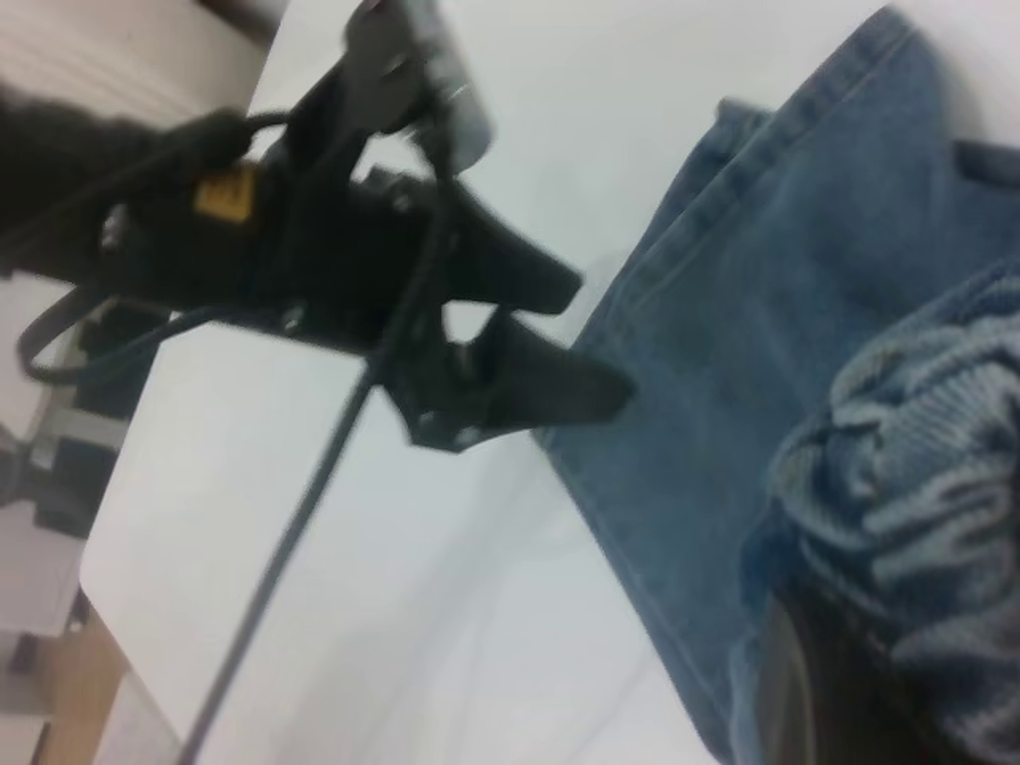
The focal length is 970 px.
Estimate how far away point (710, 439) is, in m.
0.389
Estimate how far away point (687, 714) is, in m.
0.372
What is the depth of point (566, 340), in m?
0.506
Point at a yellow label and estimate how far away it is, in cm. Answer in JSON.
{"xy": [225, 195], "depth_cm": 30.0}
